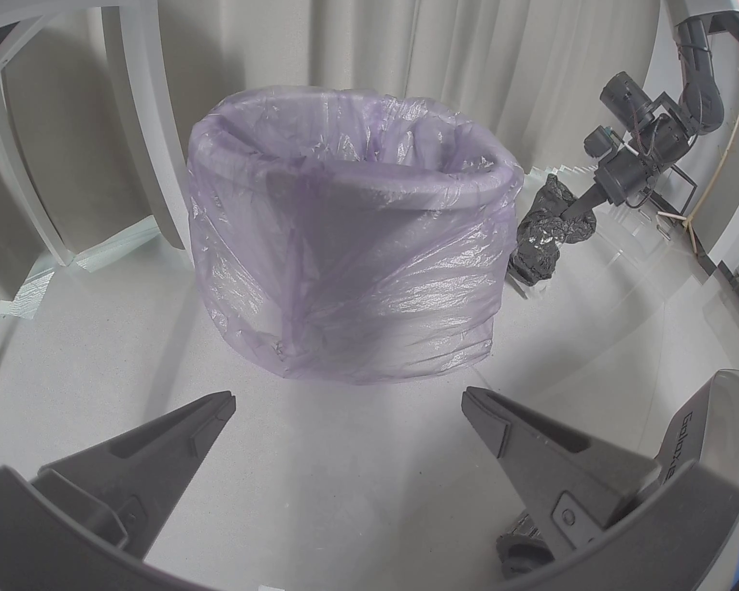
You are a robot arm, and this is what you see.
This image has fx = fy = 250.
(1) At what distance from the camera does the spot at (x=341, y=75) appear, in m? Tell me briefly.
Solution: Close to 0.314 metres.
(2) At what distance from the camera does the spot at (x=144, y=447) appear, in m? Tell me briefly.
Solution: Close to 0.043 metres.
(3) At what distance from the camera does the spot at (x=293, y=133) appear, in m? Tell me briefly.
Solution: Close to 0.207 metres.
(4) At what distance from the camera does the spot at (x=390, y=189) appear, in m? Tell me briefly.
Solution: Close to 0.093 metres.
